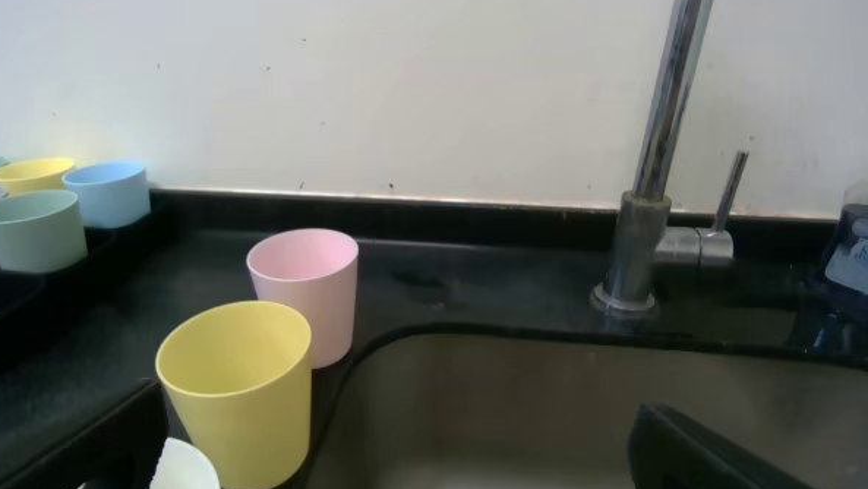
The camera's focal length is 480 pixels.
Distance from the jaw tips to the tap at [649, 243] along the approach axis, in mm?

approx. 275 millimeters

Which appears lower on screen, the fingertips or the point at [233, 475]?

the point at [233, 475]

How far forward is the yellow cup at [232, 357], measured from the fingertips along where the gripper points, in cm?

approx. 14.4 centimeters

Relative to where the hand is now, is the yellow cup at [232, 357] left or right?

left

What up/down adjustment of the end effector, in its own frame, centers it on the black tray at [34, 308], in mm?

down: 142 millimeters

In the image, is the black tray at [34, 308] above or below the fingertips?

above

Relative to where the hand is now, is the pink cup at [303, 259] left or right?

left

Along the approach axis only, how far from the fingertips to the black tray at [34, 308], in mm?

approx. 231 millimeters

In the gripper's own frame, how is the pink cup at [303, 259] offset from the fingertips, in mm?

left: 76 millimeters; down: 105 millimeters; forward: 246 millimeters

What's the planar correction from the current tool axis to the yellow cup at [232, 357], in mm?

left: 99 millimeters; down: 112 millimeters

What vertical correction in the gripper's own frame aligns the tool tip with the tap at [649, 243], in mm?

down: 103 millimeters

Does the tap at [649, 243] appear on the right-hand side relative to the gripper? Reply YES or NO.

YES

